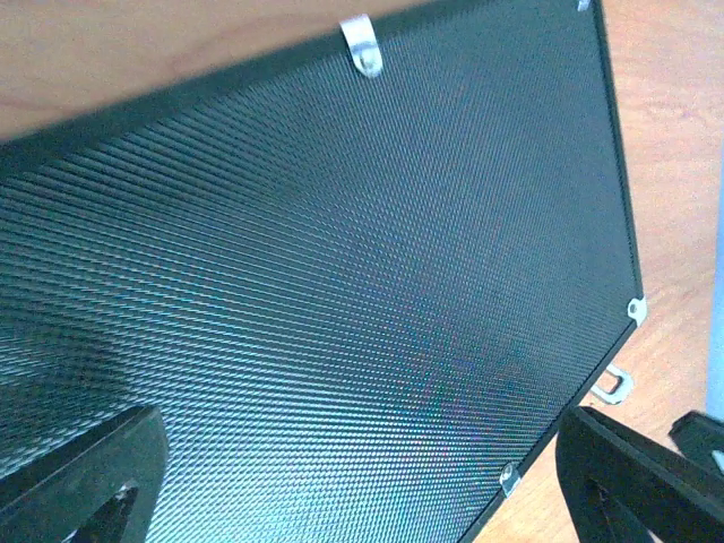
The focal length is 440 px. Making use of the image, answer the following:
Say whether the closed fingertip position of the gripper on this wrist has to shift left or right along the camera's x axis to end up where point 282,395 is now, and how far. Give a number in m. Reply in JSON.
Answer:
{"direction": "left", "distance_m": 0.022}

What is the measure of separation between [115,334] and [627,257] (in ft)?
0.849

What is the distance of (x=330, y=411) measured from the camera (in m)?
0.137

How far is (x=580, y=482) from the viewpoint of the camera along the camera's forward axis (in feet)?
0.277

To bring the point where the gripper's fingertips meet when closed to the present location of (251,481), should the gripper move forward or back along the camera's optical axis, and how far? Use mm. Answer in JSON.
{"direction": "forward", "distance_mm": 27}

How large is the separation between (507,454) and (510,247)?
9.3 centimetres

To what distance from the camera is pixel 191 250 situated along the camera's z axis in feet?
0.358

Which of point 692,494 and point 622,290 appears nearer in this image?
point 692,494

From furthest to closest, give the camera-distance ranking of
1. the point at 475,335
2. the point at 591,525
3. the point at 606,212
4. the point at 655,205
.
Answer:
the point at 655,205 → the point at 606,212 → the point at 475,335 → the point at 591,525

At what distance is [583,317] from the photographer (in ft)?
0.744

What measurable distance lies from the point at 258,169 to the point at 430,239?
6.6 cm

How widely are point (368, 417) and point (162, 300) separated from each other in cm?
7.7

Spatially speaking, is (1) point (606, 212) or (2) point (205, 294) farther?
(1) point (606, 212)

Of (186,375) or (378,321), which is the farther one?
(378,321)

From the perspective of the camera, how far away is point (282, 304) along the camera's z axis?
12.5 cm

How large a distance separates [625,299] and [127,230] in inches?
10.23

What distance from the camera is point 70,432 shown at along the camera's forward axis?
0.307ft

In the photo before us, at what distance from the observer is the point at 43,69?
3.93 inches

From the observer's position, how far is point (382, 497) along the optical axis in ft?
0.501

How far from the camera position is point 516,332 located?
193 mm

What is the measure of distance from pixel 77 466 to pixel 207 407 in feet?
0.149

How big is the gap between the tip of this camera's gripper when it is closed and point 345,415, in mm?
47

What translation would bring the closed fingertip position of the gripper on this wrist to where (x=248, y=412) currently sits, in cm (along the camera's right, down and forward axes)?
(-3.0, 0.3, 2.4)

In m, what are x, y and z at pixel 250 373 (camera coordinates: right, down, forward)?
(-0.029, 0.027, 0.119)

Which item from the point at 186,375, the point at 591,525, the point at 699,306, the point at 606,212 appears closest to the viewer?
the point at 591,525

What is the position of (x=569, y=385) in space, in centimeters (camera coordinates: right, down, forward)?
(10.8, 5.7, 22.5)

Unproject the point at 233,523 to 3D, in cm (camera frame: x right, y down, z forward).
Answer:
(-3.4, 6.8, 12.0)
